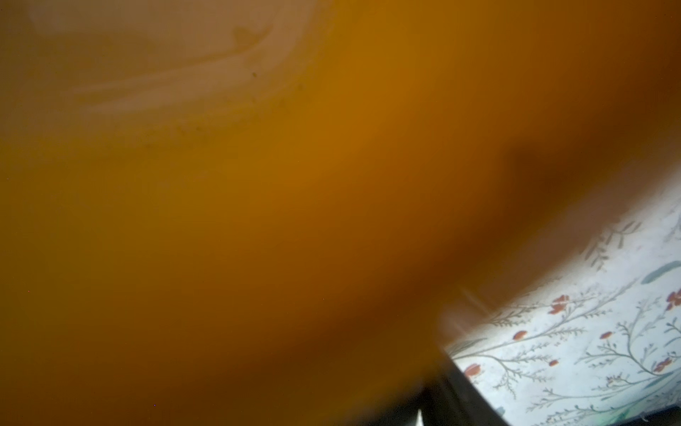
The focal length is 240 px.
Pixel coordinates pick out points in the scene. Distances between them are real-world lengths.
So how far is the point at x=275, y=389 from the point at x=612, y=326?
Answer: About 0.198 m.
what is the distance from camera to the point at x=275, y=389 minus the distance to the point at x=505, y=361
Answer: About -0.062 m.
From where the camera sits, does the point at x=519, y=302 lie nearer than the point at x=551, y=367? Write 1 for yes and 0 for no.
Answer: 1
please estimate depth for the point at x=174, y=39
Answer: About 0.051 m.
